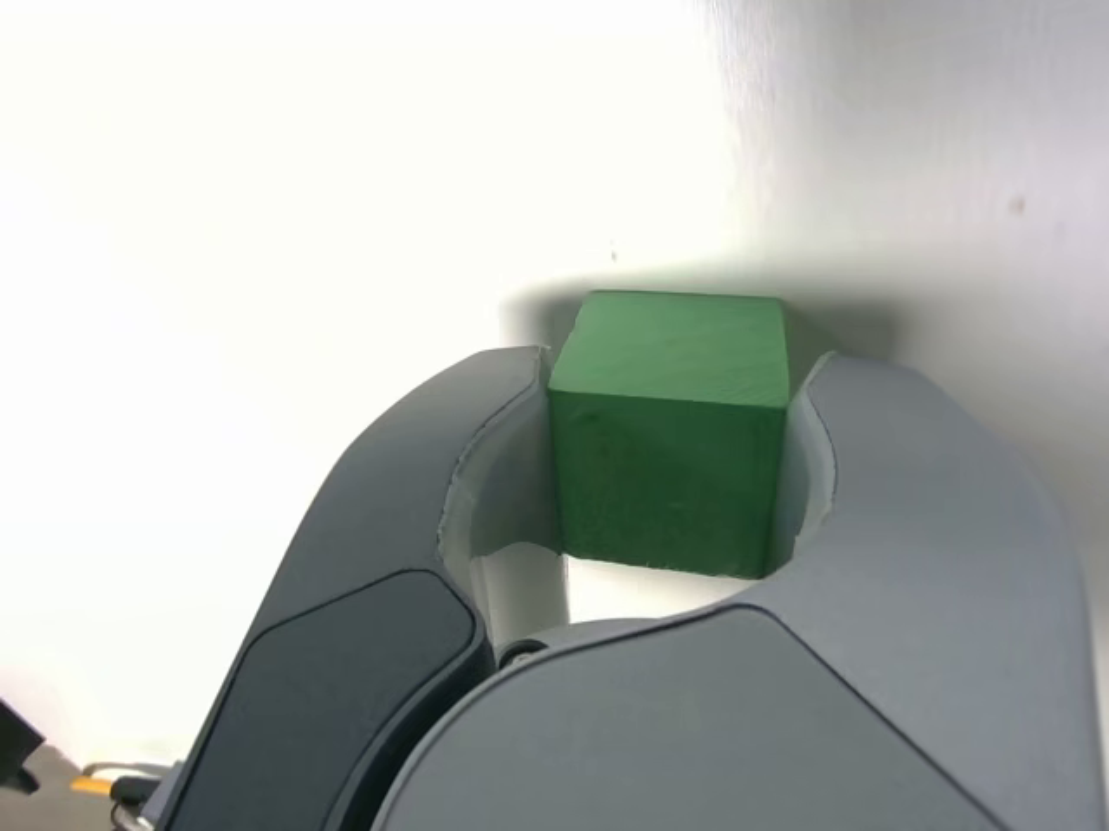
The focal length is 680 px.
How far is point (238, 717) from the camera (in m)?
0.063
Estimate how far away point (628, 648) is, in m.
0.060
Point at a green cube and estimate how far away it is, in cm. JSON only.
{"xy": [673, 425], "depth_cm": 10.5}
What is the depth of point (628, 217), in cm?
13.5
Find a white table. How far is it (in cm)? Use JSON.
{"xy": [260, 208], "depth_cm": 15.5}
